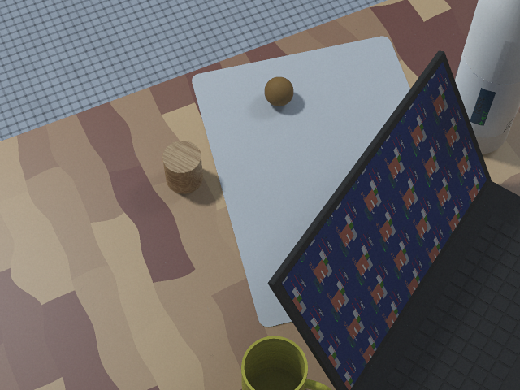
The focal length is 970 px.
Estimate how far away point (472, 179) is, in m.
1.22
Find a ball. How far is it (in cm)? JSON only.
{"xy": [279, 91], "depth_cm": 128.8}
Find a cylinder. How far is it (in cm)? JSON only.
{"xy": [183, 166], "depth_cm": 121.2}
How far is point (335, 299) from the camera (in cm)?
105.0
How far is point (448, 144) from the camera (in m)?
1.16
